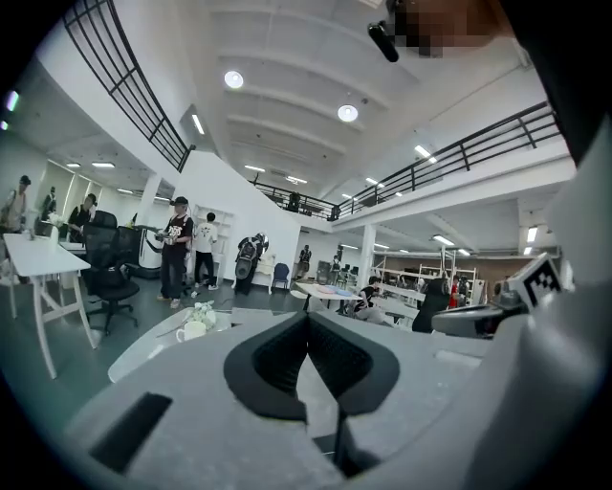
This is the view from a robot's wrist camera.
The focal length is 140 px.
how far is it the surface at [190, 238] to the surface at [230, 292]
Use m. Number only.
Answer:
1.65
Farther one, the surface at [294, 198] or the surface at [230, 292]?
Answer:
surface at [294, 198]
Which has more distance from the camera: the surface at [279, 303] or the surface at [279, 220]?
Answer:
surface at [279, 220]
